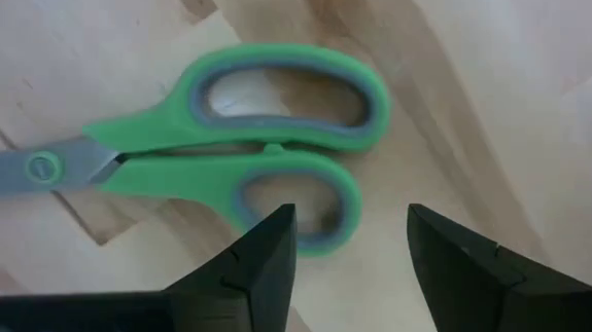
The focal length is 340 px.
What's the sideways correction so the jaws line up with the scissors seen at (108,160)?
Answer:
Left 0.088 m
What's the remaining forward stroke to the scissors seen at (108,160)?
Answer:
0.013 m
